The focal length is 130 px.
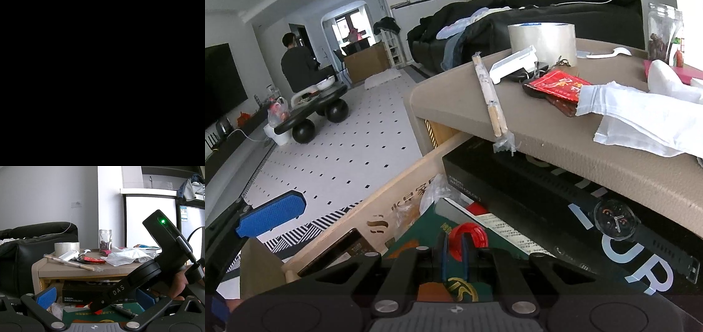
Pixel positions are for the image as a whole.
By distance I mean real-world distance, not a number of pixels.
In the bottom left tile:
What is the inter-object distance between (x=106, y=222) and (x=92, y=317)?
1065 mm

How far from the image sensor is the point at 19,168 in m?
1.893

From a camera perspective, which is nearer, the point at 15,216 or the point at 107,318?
the point at 107,318

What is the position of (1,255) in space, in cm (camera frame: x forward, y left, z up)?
(78.2, 79.0, -3.8)

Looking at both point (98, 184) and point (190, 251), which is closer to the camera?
point (190, 251)

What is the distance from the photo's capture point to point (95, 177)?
64.35 inches

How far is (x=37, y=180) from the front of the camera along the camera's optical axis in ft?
6.008

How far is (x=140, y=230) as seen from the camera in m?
1.052

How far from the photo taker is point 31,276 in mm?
747

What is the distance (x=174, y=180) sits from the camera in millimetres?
1418

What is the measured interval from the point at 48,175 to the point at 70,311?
2.233 metres

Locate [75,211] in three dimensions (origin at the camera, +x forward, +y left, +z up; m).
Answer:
(1.758, 0.384, 0.537)

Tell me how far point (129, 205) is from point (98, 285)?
0.906 metres

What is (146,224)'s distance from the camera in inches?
5.88

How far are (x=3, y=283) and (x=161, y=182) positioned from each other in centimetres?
212.4

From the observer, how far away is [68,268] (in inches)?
11.14

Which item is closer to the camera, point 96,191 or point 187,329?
point 187,329
